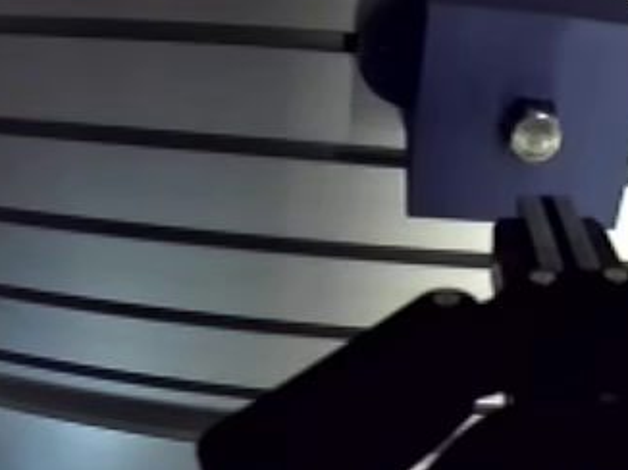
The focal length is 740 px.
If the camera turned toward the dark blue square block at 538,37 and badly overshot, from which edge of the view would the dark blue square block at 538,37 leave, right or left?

left

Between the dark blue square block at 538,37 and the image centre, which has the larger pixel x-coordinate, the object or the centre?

the object

